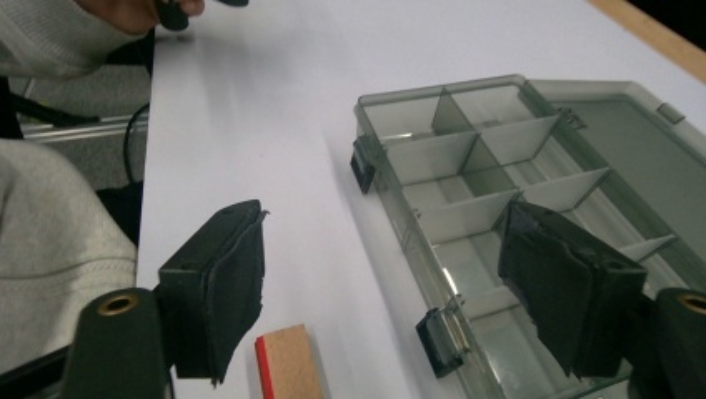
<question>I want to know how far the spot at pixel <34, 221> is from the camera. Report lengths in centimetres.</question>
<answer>23.0 cm</answer>
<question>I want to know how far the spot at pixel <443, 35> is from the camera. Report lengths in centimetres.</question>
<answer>37.6 cm</answer>
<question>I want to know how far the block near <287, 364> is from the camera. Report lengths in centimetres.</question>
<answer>16.3 cm</answer>
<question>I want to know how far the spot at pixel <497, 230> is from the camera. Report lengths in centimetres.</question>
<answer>23.0 cm</answer>
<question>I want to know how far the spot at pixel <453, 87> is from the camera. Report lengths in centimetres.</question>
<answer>25.5 cm</answer>
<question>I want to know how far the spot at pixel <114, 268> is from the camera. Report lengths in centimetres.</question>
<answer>21.5 cm</answer>
